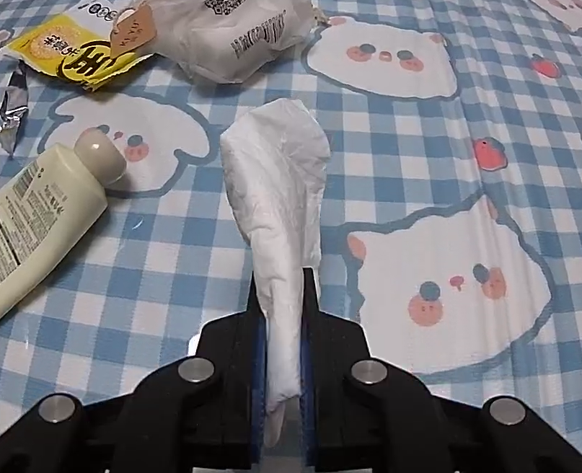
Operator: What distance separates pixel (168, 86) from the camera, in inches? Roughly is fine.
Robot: 10 in
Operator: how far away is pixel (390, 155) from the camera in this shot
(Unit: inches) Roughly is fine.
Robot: 9 in
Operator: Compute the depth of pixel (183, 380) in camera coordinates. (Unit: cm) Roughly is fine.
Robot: 7 cm
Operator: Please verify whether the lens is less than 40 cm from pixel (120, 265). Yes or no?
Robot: yes
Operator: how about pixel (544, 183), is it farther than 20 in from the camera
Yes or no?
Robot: no
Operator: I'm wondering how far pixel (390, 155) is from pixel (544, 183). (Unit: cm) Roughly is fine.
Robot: 9 cm
